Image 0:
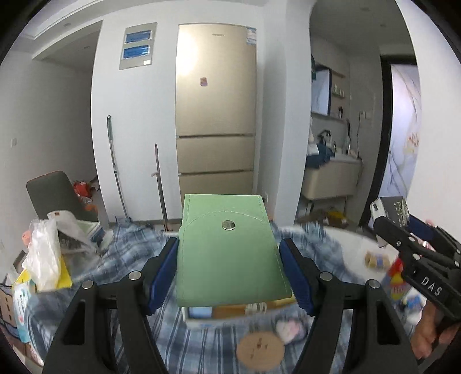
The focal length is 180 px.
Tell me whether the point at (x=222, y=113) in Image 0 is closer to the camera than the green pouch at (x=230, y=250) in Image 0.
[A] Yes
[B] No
[B]
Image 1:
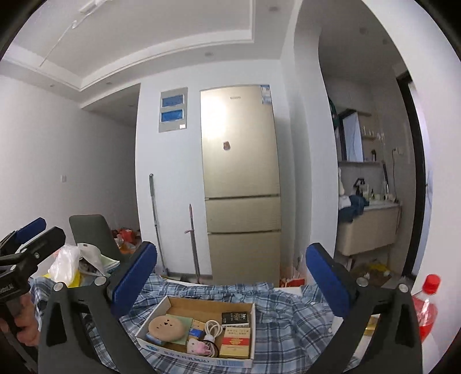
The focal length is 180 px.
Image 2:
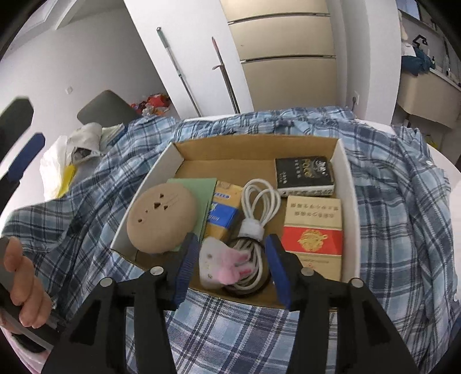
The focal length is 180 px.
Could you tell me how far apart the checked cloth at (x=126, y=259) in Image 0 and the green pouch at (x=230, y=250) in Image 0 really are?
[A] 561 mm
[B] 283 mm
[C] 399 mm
[C]
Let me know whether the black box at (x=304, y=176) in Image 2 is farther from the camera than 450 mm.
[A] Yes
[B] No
[B]
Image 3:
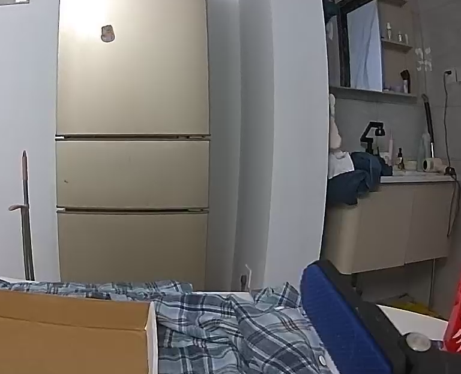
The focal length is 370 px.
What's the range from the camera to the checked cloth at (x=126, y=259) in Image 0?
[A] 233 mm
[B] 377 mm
[B]
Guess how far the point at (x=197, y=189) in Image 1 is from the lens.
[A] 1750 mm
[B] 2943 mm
[A]
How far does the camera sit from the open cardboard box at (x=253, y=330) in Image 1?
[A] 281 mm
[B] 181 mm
[A]
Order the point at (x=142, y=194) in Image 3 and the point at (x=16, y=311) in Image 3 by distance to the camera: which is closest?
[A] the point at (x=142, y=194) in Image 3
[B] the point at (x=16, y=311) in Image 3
[B]
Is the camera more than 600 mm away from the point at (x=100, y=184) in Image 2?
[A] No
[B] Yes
[A]
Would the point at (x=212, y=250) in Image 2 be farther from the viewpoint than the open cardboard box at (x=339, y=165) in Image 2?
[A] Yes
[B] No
[B]
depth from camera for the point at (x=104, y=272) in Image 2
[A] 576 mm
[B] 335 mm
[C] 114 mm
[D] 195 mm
[D]
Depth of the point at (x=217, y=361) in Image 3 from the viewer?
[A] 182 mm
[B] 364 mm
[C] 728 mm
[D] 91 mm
[B]
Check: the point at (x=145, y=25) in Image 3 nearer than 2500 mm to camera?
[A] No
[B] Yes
[B]
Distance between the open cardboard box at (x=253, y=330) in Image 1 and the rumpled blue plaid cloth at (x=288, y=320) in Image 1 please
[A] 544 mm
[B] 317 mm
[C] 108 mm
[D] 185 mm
[C]
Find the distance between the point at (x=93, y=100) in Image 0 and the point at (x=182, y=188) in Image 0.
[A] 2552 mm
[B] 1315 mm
[B]
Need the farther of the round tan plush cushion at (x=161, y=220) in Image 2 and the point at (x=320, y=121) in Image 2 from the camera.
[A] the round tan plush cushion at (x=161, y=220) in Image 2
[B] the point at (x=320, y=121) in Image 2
[B]
